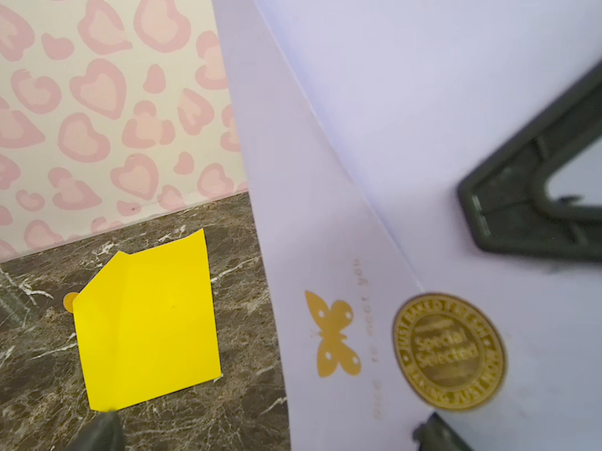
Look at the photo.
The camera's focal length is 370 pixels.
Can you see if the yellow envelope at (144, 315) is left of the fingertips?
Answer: Yes
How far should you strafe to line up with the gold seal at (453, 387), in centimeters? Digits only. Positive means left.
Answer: -4.1
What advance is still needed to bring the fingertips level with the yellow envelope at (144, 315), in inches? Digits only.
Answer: 10.8
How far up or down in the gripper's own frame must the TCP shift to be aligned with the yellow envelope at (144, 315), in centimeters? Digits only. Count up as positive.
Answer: -19.8
